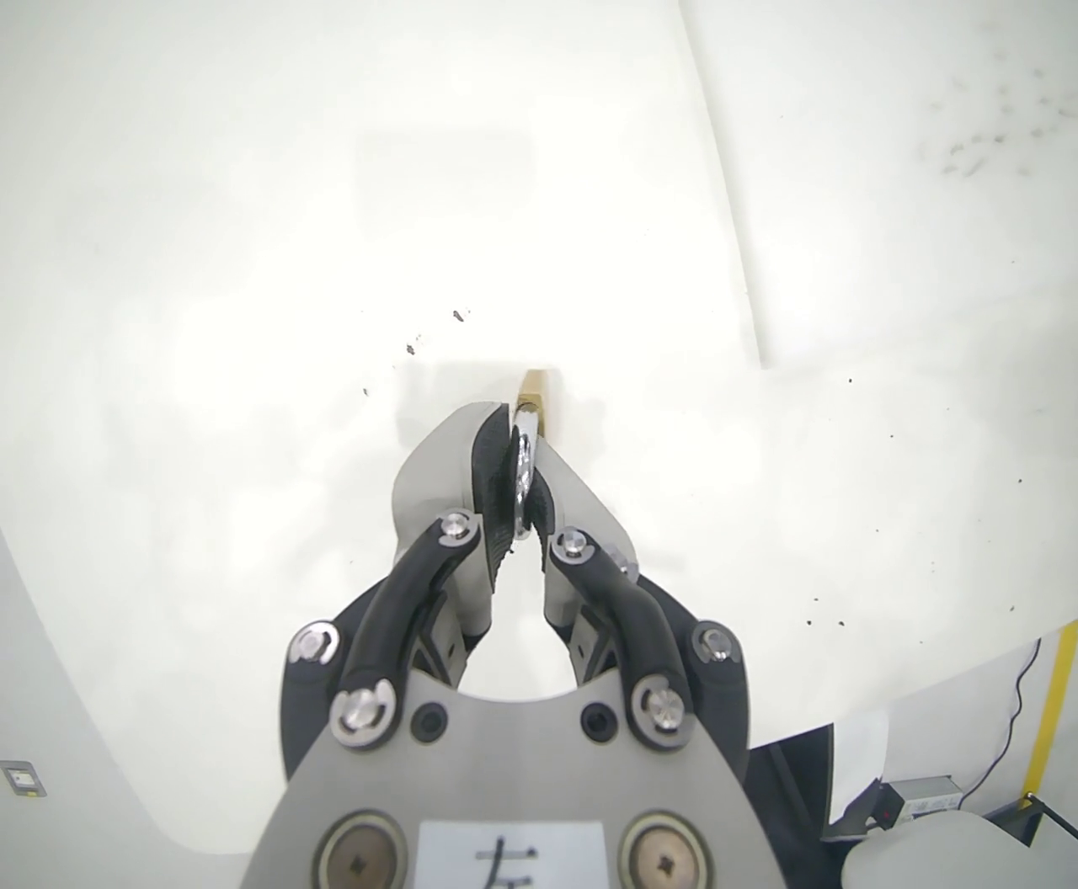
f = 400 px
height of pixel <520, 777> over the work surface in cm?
13.2 centimeters.
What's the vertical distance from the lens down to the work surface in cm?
17.4 centimeters.
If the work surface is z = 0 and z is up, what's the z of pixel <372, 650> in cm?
11.4 centimeters.
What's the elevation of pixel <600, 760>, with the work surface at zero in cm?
13.0 centimeters.
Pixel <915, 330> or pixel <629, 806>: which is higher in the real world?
Pixel <629, 806>.
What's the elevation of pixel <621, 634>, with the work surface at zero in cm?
11.2 centimeters.
